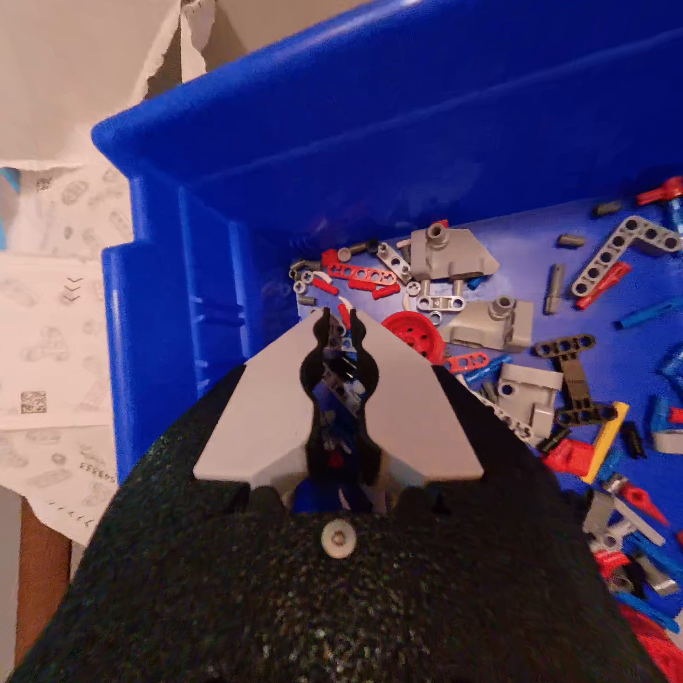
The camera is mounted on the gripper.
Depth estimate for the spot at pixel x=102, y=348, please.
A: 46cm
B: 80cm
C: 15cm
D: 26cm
C
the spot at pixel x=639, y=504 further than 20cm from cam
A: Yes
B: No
B
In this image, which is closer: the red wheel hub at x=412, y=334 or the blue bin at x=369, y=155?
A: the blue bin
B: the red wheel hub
A
